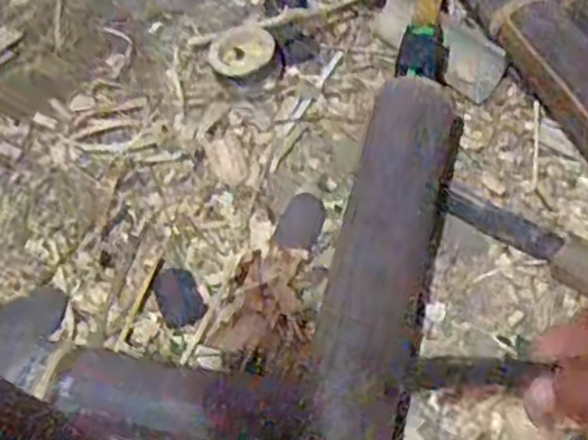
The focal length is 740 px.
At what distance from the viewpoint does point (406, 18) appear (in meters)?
0.794

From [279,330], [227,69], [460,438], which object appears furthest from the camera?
[227,69]

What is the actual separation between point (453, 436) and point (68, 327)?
0.344 meters

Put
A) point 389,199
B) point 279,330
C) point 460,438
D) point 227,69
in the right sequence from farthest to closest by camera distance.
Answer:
point 227,69
point 389,199
point 279,330
point 460,438

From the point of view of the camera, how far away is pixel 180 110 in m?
0.783

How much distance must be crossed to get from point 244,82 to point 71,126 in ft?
0.621

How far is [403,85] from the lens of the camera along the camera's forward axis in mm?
765

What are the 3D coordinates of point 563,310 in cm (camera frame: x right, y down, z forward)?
(22.9, 7.7, 62.0)

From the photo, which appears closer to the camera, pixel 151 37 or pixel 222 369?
pixel 222 369

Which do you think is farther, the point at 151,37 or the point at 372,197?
the point at 151,37

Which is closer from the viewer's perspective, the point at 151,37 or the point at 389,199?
the point at 389,199

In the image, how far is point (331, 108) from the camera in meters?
0.767

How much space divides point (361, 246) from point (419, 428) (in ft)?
0.571

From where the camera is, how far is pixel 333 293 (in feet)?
2.141

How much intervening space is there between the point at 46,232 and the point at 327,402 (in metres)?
0.326

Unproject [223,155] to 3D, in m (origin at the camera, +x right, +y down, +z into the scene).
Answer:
(-0.070, -0.064, 0.743)

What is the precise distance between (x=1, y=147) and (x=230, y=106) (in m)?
0.246

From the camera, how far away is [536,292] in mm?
634

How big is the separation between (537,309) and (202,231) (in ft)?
1.025

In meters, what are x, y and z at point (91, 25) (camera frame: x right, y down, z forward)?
(-0.237, -0.229, 0.885)

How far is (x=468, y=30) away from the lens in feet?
2.493

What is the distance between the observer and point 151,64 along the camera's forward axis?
0.828 meters

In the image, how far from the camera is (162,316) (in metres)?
0.660
